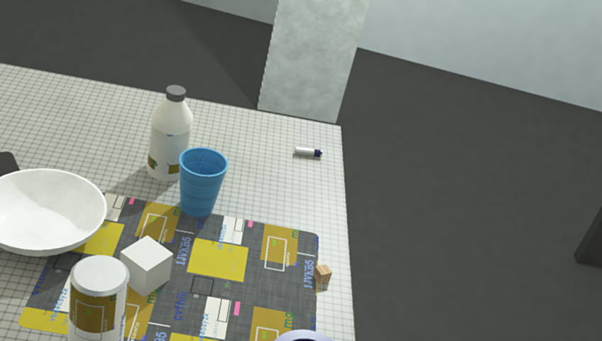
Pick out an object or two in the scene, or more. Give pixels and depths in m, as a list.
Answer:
- cup (199, 186): 1.082 m
- bowl (47, 212): 1.061 m

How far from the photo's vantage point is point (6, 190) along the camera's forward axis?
3.436 ft

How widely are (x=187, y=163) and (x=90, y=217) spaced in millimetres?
169

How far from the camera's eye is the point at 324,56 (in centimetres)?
288.5

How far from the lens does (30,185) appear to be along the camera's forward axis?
3.507 ft

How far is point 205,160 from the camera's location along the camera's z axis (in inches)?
44.68

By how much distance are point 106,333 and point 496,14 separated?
10.158 ft

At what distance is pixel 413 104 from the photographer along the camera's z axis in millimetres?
3367

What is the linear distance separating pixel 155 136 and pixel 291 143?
29.9cm

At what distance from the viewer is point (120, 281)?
2.697ft

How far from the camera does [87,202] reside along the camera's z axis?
1.07m

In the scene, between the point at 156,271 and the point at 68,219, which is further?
the point at 68,219

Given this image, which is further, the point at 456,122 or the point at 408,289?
the point at 456,122

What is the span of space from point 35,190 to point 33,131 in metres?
0.18

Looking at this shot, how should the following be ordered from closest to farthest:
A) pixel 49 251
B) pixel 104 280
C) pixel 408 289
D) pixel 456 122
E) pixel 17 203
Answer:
pixel 104 280, pixel 49 251, pixel 17 203, pixel 408 289, pixel 456 122

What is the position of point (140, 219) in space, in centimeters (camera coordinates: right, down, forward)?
(-24.5, 7.4, 109.7)

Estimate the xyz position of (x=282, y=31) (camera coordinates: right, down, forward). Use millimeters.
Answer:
(-71, -544, 2824)

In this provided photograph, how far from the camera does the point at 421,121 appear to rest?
127.74 inches
